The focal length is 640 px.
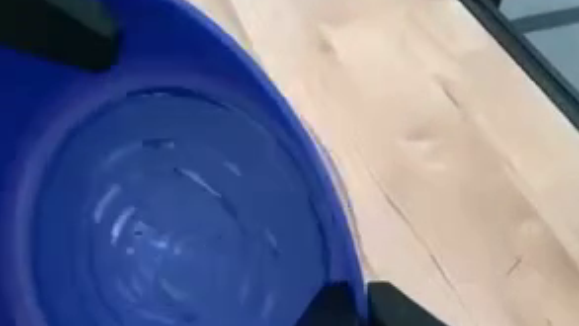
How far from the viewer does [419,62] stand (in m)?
0.398

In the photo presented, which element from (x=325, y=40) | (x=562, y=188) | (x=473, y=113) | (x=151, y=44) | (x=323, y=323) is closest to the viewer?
(x=323, y=323)

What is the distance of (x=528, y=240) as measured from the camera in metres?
0.306

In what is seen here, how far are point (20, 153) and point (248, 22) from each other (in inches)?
11.68

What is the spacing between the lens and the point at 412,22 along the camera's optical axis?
426 mm

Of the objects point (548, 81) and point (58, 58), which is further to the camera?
point (548, 81)

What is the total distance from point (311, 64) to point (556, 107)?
14.7cm

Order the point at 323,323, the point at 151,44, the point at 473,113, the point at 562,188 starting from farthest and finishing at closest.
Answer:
the point at 473,113, the point at 562,188, the point at 151,44, the point at 323,323

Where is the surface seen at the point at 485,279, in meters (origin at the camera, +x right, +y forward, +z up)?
(0.090, 0.289, -0.054)

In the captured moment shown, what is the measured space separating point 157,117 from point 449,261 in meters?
0.197

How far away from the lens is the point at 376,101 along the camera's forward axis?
373 millimetres

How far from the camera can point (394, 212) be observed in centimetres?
31.7

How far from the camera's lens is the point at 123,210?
141 mm

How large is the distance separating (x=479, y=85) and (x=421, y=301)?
15.8 cm

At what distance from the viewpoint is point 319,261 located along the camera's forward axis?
130 millimetres

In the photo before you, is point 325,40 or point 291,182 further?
point 325,40

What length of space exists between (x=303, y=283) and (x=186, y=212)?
3.0 centimetres

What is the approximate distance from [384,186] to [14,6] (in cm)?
24.9

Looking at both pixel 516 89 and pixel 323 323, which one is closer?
pixel 323 323

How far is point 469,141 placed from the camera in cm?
35.2

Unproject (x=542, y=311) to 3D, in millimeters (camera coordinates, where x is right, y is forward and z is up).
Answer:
(113, 279, -66)

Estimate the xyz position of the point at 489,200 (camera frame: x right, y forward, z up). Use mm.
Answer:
(102, 323, -19)

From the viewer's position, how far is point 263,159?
5.23 inches
